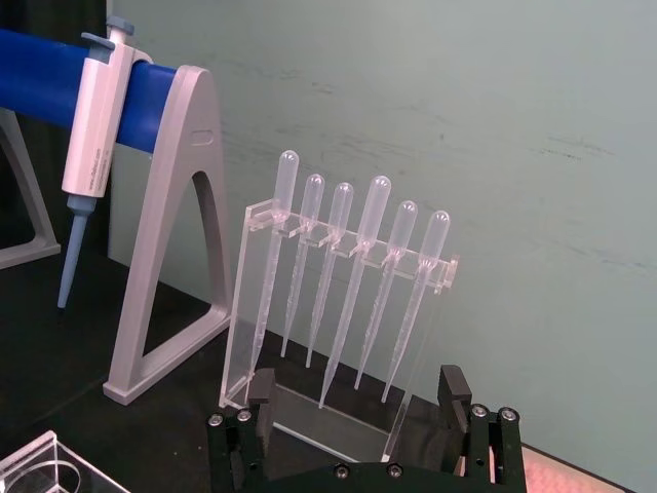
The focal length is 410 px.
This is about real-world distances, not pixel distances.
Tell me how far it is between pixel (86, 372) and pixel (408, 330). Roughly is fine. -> 30 cm
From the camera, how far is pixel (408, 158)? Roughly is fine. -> 64 cm
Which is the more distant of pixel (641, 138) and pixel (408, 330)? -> pixel (641, 138)
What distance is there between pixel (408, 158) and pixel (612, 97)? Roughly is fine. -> 27 cm
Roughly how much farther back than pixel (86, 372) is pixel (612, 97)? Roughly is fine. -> 13 cm
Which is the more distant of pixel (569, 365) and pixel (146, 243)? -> pixel (569, 365)
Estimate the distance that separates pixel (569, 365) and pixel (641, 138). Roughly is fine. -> 34 cm
